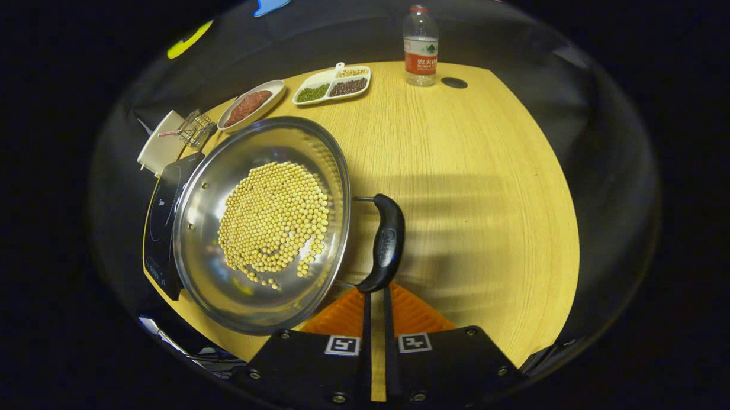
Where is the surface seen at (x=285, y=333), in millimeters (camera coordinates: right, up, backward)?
(-40, -70, -66)

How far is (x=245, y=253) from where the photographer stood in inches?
8.08

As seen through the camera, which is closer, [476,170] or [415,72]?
[476,170]

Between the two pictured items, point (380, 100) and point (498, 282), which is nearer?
point (498, 282)

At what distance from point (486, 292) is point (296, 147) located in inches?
11.57

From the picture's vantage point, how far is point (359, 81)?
314mm

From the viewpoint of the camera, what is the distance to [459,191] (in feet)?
0.65

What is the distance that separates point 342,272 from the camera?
188 mm

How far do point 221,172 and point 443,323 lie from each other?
0.34 metres

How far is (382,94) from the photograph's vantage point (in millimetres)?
299

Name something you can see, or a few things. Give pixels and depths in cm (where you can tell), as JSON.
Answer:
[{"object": "shallow stainless-steel pot", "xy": [260, 225], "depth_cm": 21.9}, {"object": "black induction cooktop", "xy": [163, 222]}]

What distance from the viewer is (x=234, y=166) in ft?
0.79

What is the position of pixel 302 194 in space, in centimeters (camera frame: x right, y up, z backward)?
(-7.6, 1.4, -22.3)

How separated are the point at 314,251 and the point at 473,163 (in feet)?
0.74

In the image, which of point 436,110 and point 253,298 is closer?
point 253,298

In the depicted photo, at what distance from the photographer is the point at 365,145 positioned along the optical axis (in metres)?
0.25

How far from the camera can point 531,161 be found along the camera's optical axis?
0.19m

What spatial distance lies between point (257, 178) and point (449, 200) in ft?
0.85
